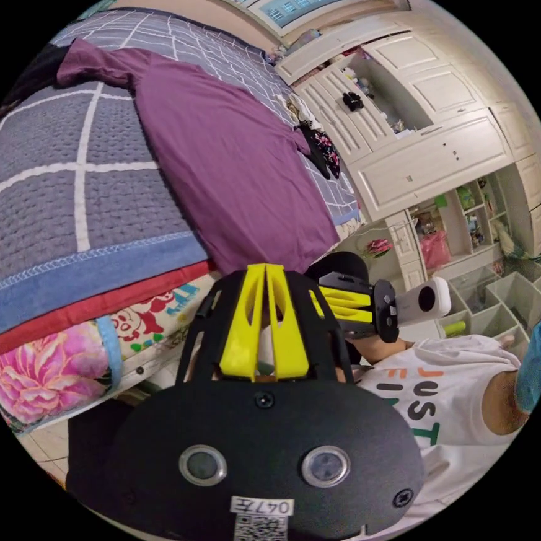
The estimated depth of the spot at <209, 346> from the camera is 0.068 metres.
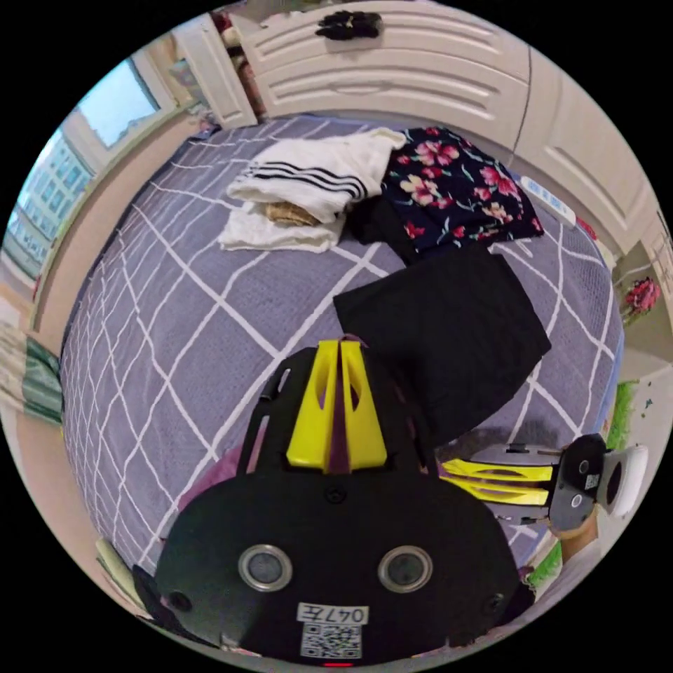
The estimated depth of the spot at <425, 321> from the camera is 0.235 metres.
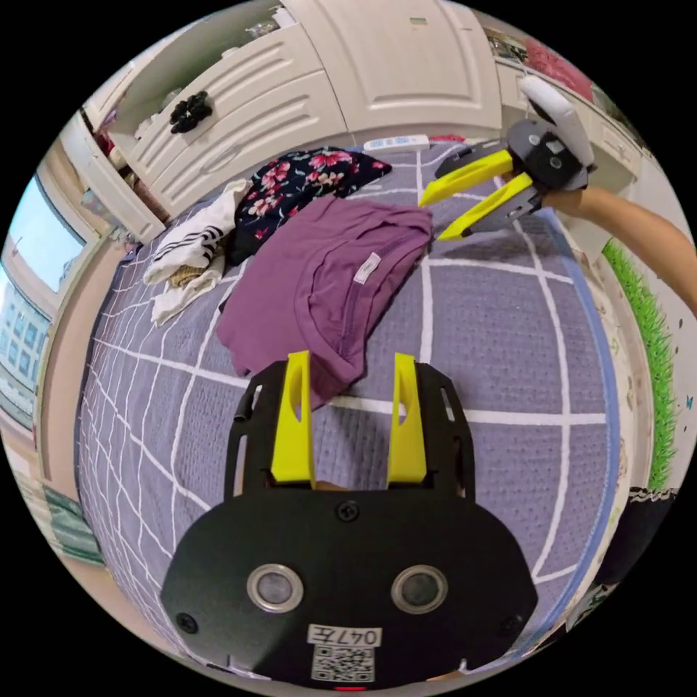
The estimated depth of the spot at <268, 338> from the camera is 0.223 metres.
